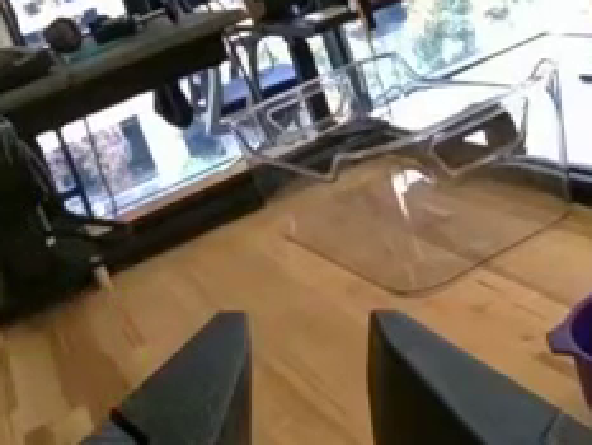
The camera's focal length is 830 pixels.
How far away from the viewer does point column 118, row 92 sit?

approximately 1.138 m

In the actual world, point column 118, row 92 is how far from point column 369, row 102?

approximately 0.404 m

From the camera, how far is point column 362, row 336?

approximately 0.518 m

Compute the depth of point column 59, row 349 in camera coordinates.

approximately 0.638 m

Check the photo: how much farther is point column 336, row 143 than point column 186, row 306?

approximately 0.217 m

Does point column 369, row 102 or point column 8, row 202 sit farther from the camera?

point column 369, row 102

